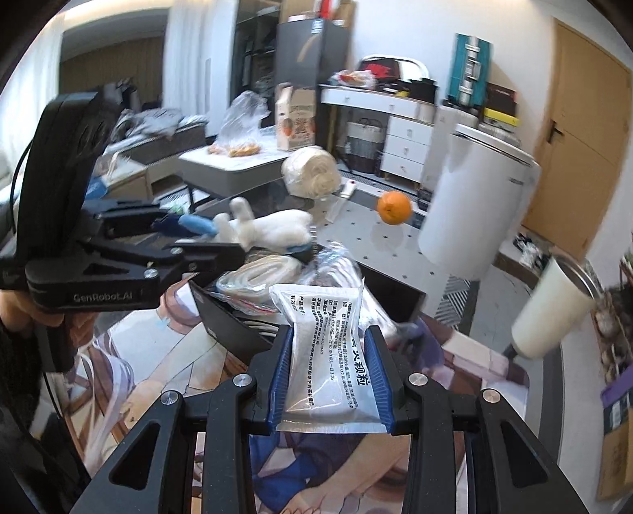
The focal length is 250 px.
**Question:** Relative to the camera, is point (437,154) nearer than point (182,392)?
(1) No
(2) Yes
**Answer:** (1) No

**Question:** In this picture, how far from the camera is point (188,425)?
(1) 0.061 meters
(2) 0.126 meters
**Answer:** (1) 0.061 meters

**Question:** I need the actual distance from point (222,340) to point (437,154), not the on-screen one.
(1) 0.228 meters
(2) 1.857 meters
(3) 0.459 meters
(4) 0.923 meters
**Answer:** (2) 1.857 meters

